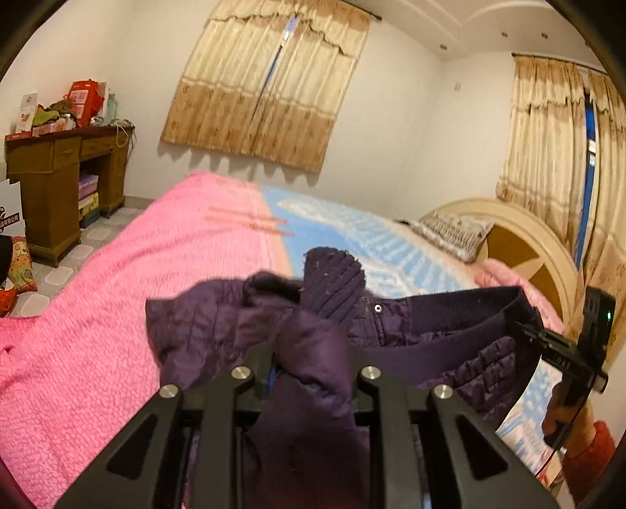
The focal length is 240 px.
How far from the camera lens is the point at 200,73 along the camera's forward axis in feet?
4.342

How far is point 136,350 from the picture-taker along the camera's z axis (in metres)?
0.217

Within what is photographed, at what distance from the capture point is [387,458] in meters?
0.043

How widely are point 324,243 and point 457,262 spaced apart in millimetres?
987

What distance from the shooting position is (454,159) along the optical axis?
167.4 cm

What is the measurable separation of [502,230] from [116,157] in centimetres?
289.1

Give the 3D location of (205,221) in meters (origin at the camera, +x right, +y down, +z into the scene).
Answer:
(-0.271, -0.124, 0.602)

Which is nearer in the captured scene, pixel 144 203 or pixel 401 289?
pixel 401 289

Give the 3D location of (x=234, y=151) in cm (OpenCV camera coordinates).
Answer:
(-58.2, -94.8, 175.4)

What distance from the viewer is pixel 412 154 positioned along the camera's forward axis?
216.9 cm

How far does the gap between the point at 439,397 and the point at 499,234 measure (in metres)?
1.790

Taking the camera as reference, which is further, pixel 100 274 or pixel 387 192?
pixel 387 192

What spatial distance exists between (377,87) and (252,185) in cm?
169.6

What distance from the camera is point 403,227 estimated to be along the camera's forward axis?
5.171ft

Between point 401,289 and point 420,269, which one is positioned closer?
point 401,289

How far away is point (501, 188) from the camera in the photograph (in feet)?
4.036

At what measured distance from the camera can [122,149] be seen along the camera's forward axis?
133.9cm

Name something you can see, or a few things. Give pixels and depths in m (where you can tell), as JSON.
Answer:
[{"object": "rounded cream wooden headboard", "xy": [520, 234]}, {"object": "fuzzy pink blanket", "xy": [78, 352]}, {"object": "wide bed", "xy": [117, 313], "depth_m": 0.246}, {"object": "patterned pillow", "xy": [449, 234], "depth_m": 1.481}, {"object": "ribbed knit cuff", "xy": [333, 282]}, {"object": "dark purple quilted puffer jacket", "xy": [219, 325]}]
